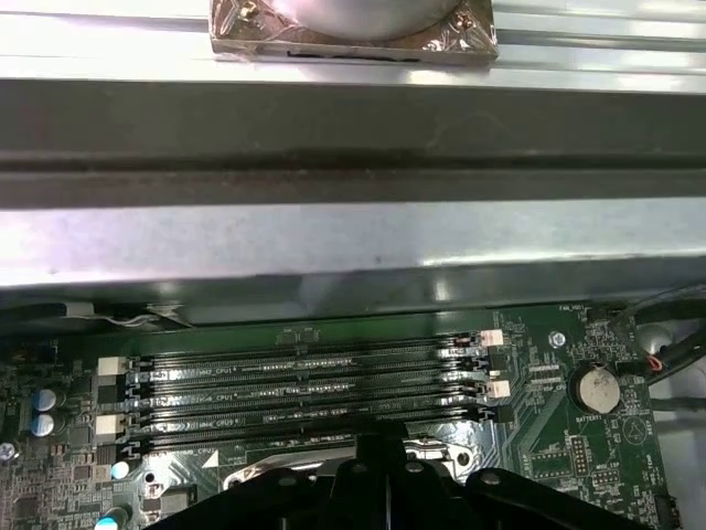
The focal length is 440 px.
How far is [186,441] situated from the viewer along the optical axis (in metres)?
0.17

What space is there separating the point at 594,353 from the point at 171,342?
0.19m

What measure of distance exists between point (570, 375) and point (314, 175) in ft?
0.66

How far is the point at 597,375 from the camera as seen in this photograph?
19.7 cm

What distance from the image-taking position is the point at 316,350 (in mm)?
186

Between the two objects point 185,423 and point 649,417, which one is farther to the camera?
point 649,417

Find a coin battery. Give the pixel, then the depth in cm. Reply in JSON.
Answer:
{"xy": [596, 387], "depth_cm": 19.6}

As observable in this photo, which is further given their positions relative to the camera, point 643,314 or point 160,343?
point 643,314

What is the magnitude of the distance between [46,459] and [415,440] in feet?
0.47

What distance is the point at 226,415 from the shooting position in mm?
176

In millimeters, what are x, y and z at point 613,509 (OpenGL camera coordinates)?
(117, -107, -193)

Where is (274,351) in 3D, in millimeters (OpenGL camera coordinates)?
(-33, -34, -184)

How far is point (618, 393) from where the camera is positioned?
19.7cm

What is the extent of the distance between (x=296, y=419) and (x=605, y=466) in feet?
0.47

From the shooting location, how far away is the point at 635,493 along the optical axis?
0.20 m

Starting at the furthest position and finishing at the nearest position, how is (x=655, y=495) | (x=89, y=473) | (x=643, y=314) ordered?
(x=643, y=314) → (x=655, y=495) → (x=89, y=473)

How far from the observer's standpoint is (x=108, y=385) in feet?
0.52

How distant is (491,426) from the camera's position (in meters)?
0.19
